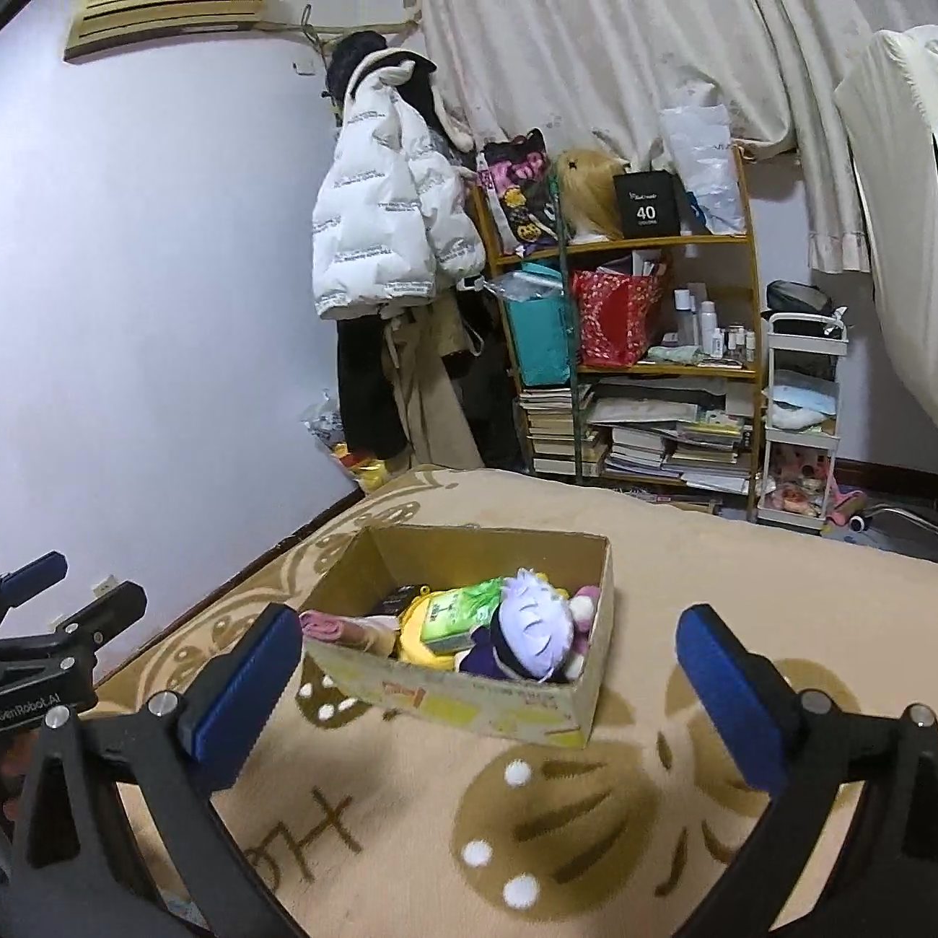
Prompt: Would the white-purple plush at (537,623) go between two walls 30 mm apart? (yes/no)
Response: No.

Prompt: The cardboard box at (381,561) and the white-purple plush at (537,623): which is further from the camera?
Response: Looks like the cardboard box.

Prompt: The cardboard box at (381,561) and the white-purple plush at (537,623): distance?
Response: Around 236 mm.

